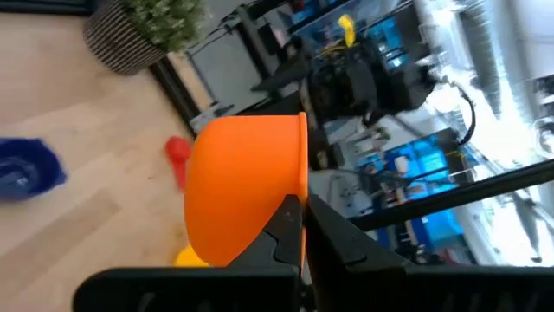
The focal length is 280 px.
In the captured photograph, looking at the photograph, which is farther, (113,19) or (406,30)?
(406,30)

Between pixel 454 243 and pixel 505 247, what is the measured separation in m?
0.64

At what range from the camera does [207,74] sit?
246.9cm

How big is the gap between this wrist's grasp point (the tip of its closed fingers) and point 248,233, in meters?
0.03

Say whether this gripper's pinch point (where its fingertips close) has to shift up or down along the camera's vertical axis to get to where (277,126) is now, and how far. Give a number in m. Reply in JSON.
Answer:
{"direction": "up", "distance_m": 0.034}

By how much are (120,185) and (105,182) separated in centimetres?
2.8

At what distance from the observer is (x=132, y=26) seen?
0.50m

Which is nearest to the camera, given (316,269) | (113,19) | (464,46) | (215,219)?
(316,269)

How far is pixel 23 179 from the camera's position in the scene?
0.37 metres

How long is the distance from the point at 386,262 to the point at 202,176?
80 millimetres

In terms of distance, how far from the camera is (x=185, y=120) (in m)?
0.72

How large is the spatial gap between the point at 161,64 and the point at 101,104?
0.724ft

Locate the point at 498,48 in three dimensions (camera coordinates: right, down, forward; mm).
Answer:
(2609, -1306, 3301)

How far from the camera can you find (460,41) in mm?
3683

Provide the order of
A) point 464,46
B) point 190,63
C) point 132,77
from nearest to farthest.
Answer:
1. point 132,77
2. point 190,63
3. point 464,46

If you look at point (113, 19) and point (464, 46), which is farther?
point (464, 46)

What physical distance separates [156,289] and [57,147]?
51.4cm

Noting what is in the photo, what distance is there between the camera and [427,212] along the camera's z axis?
0.68 m

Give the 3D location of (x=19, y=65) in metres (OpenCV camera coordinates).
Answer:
(-0.396, -0.142, 0.423)

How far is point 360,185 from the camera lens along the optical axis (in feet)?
16.54

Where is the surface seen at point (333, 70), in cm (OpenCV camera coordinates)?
(6.8, -10.9, 34.8)

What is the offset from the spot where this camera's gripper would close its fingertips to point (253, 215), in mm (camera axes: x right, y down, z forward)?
(-20, 3, 2)

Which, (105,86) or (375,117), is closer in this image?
(375,117)

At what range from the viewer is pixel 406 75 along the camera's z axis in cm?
34.3

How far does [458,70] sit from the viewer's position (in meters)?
3.90

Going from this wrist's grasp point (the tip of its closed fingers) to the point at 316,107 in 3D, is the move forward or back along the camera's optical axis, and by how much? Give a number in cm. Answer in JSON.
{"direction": "forward", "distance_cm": 25.3}

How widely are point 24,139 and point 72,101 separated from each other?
14.4cm
